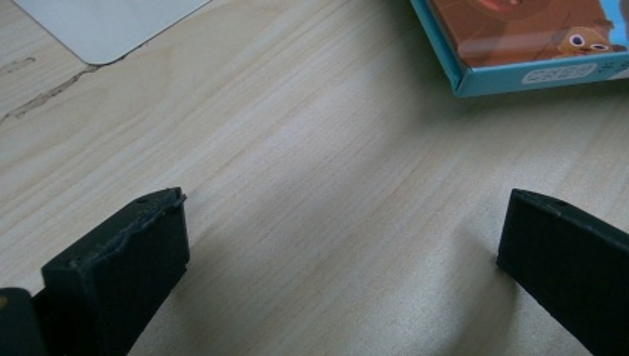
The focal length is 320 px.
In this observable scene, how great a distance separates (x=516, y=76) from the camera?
0.085 m

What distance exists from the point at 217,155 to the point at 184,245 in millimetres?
41

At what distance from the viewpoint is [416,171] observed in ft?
0.363

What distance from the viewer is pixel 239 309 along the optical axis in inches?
3.59

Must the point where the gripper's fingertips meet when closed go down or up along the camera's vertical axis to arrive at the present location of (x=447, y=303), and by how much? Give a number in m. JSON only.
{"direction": "down", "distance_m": 0.028}

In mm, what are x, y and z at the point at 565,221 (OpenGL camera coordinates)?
(52, -9, -66)

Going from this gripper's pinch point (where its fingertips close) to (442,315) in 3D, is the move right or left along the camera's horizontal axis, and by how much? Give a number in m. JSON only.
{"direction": "right", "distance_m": 0.027}

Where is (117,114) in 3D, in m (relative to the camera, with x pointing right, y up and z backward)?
(-0.074, 0.024, -0.121)

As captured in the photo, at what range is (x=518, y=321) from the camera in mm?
89

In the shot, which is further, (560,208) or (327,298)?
(327,298)

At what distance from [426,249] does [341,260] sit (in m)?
0.026

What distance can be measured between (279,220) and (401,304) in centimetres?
4.4

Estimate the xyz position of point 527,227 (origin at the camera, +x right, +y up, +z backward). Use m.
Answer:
(0.051, -0.012, -0.077)

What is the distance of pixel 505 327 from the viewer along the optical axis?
0.089 meters

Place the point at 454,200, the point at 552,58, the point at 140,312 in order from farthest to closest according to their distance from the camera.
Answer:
the point at 454,200
the point at 552,58
the point at 140,312

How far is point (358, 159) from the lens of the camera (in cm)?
11.2

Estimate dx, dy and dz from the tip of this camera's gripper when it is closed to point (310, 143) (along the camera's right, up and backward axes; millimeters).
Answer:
(-11, 20, -2)

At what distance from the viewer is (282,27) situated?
0.467 ft

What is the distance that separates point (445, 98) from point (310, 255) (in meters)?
0.080

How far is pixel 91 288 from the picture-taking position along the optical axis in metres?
0.051

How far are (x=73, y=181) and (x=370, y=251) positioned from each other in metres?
0.101

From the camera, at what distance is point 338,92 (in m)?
0.126

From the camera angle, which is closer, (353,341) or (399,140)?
(353,341)

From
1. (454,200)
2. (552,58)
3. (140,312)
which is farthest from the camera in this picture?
(454,200)

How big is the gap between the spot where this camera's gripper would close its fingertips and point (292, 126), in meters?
0.032

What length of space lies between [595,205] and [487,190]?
0.114 feet

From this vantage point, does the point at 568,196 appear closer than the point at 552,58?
No
